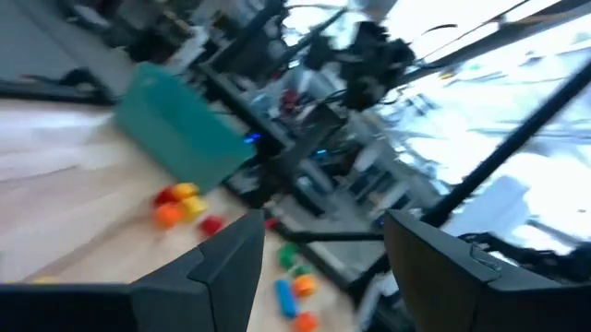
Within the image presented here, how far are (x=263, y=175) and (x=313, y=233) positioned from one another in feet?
0.650

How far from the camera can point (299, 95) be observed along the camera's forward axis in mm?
1227

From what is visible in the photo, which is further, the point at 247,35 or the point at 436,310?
the point at 247,35

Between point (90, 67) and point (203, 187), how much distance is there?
10.615 feet

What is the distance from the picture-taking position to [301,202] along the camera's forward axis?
1.168 m

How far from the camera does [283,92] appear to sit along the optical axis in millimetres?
1199

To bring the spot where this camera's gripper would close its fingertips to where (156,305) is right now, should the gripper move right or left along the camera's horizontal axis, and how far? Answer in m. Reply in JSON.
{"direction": "left", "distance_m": 0.030}

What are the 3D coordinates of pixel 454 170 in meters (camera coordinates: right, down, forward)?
(2.436, 0.017, 4.631)

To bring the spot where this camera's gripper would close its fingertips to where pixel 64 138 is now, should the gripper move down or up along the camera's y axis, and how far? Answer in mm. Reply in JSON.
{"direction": "up", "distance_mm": 63}

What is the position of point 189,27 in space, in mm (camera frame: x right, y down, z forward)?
(-1479, -1938, 4054)

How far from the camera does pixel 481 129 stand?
4.481 m

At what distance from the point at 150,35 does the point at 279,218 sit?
437.9cm

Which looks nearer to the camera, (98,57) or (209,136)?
(209,136)

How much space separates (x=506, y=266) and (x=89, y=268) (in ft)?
1.179

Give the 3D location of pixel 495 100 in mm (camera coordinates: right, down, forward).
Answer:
(2860, -1002, 4299)

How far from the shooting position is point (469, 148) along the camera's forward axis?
4.542 metres

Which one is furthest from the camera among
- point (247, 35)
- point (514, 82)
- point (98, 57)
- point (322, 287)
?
point (514, 82)

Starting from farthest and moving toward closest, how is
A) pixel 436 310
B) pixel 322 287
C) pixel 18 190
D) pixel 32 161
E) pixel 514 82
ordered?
pixel 514 82 > pixel 322 287 > pixel 32 161 > pixel 18 190 > pixel 436 310

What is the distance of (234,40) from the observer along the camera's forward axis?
46.68 inches

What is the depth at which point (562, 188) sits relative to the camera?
3.459 m

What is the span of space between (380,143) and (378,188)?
750 mm

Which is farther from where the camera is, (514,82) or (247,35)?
(514,82)

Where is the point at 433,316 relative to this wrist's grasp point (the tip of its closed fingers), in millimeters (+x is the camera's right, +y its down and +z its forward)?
(24, 18, -35)

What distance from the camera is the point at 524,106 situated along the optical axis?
13.512ft

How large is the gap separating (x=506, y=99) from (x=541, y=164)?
3.560 ft

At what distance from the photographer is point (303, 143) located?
77.5cm

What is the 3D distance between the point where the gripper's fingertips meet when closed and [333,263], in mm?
792
